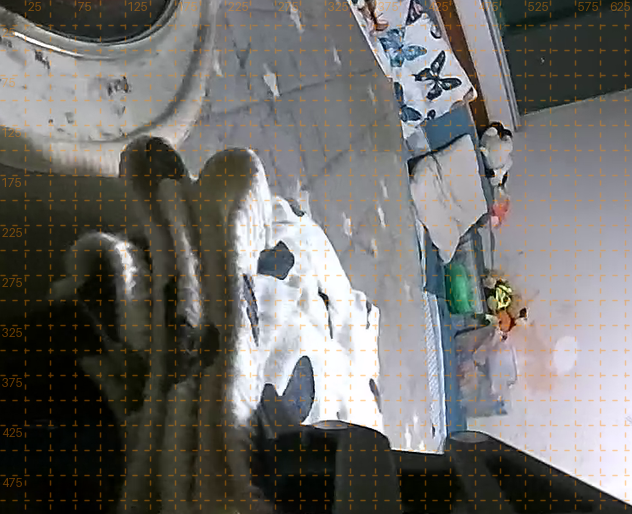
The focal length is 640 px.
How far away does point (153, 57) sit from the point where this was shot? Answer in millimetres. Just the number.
234
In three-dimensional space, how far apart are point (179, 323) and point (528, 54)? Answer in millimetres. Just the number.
3789
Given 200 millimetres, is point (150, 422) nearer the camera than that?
yes
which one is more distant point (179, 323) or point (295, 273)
point (295, 273)
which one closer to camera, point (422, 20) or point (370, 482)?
point (370, 482)
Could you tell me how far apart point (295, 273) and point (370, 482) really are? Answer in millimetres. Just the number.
97
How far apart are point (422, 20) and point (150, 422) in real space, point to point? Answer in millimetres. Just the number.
2506
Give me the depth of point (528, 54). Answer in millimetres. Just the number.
3469
